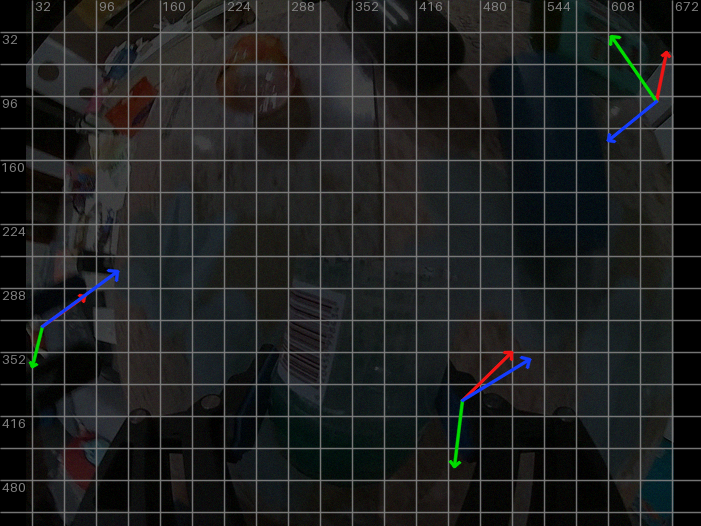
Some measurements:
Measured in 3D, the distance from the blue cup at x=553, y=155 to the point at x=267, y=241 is 7.6 inches.
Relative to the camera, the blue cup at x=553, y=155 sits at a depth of 4.2 inches.
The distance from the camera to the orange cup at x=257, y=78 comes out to 7.0 inches.
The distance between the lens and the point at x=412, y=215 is 6.7 inches.
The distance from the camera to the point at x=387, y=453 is 2.6 inches.
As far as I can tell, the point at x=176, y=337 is 8.0 inches from the camera.
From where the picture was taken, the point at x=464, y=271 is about 6.3 inches away.
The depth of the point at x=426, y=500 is 5.5 inches.
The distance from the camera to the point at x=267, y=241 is 7.5 inches.
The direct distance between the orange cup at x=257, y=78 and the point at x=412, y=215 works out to 6.8 inches.
